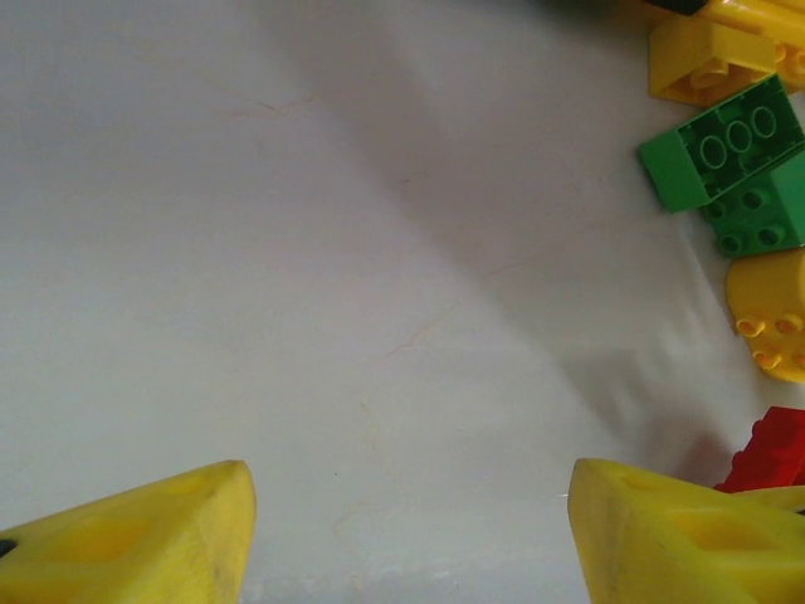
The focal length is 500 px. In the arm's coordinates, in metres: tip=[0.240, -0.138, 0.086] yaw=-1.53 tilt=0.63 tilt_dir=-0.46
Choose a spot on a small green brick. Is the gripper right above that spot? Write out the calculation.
Small green brick: at (750, 132)
Where the gripper would land: (338, 429)
Offset right in the picture ≈ 0.162 m
Offset up in the picture ≈ 0.109 m
Picture right, in the arm's axes = (cos(yaw), sin(yaw)) = (cos(-1.53), sin(-1.53)) = (0.041, -0.999)
Picture up, in the arm's axes = (-sin(yaw), cos(yaw)) = (0.999, 0.041)
Move = offset right · picture right + offset up · picture up = 0.162 · (0.041, -0.999) + 0.109 · (0.999, 0.041) = (0.116, -0.157) m
Goal = tip + move = (0.240, -0.138) + (0.116, -0.157) = (0.356, -0.295) m
Distance to move = √(0.116² + (-0.157)²) = 0.195 m
Lined up (within 0.02 m)? 0.195 ≥ 0.02, so no
